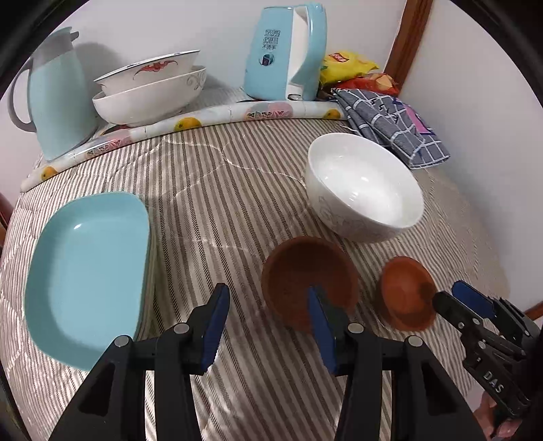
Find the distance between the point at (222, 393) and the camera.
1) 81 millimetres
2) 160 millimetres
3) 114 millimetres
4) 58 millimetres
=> 3
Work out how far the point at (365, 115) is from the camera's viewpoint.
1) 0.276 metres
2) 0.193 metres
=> 1
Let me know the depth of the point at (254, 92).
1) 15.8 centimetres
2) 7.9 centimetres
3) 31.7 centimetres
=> 3
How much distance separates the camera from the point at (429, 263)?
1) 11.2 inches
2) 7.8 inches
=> 2
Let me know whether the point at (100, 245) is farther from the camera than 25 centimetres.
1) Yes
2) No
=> 2
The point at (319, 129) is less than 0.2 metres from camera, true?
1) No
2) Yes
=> 1
